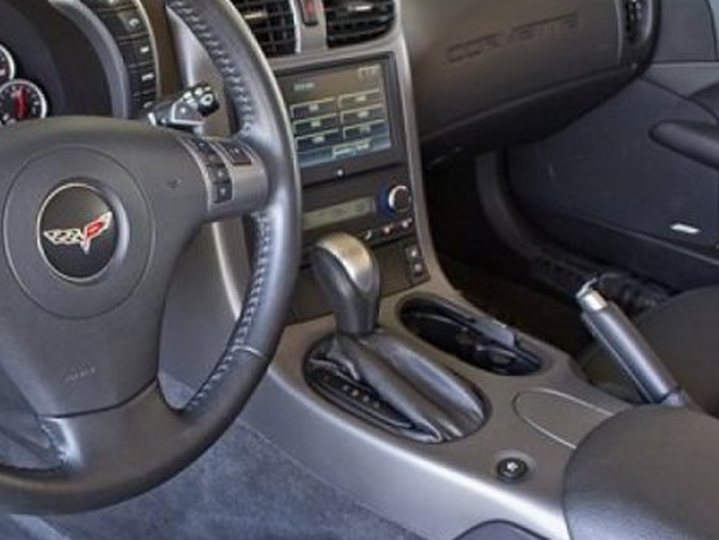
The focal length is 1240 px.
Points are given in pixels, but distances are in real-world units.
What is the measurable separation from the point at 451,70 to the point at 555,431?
0.70m

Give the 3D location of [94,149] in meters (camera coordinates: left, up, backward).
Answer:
(0.22, 0.10, -1.01)

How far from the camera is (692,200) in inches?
82.7

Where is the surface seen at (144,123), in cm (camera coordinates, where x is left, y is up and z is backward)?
(19, 13, -108)

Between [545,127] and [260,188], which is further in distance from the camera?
[545,127]

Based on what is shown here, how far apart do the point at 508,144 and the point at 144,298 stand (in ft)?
3.96

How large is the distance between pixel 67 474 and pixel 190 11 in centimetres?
41

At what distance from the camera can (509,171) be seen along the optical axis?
233cm

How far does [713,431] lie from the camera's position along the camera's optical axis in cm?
122

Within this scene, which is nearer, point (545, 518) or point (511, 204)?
point (545, 518)

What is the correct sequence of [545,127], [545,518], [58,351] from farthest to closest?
[545,127] → [545,518] → [58,351]

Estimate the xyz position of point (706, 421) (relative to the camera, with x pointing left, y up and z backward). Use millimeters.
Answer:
(-340, -150, -1244)

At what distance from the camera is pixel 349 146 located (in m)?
1.59

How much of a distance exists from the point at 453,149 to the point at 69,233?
1.09 meters

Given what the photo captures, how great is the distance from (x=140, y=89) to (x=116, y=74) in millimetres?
29

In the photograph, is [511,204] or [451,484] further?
[511,204]

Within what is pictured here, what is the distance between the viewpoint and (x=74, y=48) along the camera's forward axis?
128 cm

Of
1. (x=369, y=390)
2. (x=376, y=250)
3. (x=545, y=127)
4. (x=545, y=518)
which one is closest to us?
(x=545, y=518)

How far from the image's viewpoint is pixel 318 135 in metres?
1.55

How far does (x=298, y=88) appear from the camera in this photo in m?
1.52

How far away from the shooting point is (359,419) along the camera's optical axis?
52.3 inches

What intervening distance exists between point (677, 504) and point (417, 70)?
840 millimetres

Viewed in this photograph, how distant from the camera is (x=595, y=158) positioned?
2211 mm
